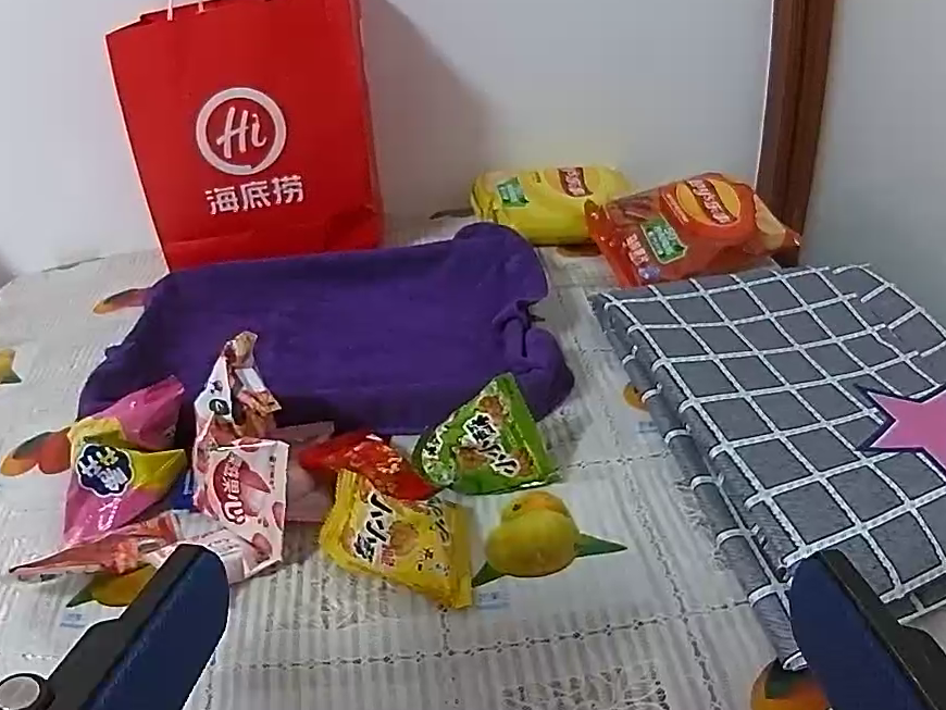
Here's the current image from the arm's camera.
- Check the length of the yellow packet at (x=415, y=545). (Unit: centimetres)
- It's 8.0 cm long.
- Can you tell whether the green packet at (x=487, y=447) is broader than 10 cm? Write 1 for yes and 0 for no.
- 0
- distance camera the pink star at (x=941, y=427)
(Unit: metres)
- About 0.377 m.
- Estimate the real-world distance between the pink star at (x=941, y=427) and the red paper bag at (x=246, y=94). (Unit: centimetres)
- Somewhere around 60.3 cm.
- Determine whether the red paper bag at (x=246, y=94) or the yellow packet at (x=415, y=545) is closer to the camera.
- The yellow packet is closest.
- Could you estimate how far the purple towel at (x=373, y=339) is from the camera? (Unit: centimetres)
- Estimated at 52.7 cm.
